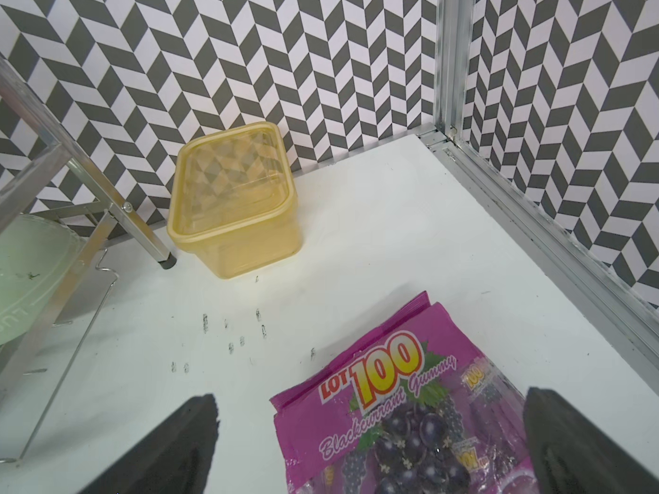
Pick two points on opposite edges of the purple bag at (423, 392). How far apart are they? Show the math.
Physical span: about 14.4 cm
Endpoints: (281, 392), (518, 392)
Span in the image = 518 - 281 = 237 px
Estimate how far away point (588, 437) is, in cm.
7.1
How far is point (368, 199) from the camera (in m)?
0.377
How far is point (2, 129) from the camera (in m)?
0.314
